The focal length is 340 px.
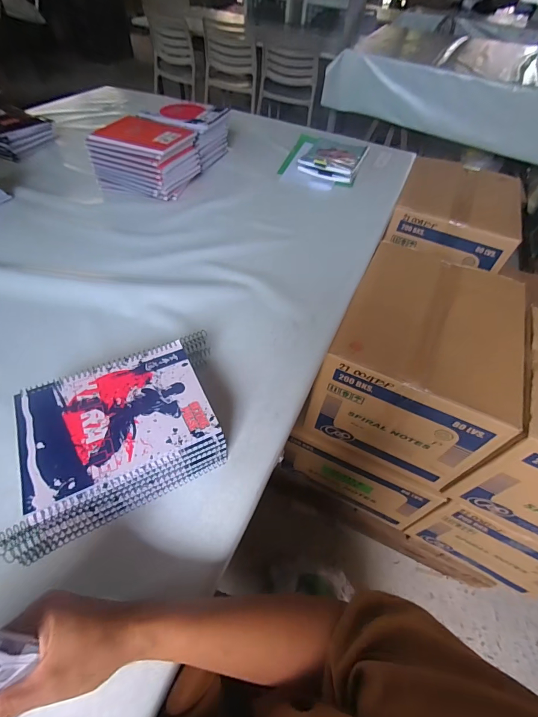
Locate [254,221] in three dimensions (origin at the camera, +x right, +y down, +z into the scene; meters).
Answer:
(-0.032, -0.311, 0.780)

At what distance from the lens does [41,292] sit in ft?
1.868

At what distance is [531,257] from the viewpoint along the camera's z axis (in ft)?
6.522

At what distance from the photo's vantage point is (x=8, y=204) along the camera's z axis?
79.3 cm

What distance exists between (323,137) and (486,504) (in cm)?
111.3

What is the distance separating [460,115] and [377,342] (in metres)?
2.080

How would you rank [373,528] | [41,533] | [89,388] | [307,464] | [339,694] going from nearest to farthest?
1. [339,694]
2. [41,533]
3. [89,388]
4. [307,464]
5. [373,528]

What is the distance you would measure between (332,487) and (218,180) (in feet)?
2.914

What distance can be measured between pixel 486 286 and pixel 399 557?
2.812 feet

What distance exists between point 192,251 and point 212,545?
1.737 feet

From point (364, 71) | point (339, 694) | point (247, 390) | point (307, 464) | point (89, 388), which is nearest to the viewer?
point (339, 694)

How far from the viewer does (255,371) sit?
0.523m

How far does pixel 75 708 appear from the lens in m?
0.287

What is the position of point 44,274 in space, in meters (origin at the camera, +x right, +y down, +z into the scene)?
(-0.395, -0.147, 0.604)

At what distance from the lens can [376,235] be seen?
74.6cm

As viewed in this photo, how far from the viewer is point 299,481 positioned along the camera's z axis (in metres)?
1.194

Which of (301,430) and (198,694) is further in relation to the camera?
(301,430)

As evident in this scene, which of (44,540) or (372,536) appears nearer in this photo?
(44,540)

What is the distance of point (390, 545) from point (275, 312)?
88.3 cm

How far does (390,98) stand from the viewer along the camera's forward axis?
2.120 m

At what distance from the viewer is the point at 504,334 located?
642 mm

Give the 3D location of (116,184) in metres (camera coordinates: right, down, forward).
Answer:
(-0.368, -0.420, 0.829)

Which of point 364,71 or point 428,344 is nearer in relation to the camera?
point 428,344
